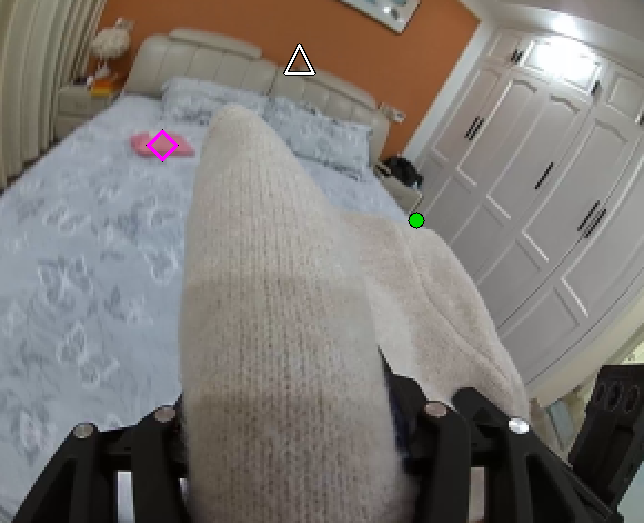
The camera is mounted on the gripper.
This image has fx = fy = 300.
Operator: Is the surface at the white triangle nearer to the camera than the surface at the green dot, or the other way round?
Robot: surface at the white triangle
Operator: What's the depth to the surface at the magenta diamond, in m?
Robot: 0.92
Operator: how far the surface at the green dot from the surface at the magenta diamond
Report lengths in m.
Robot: 2.09
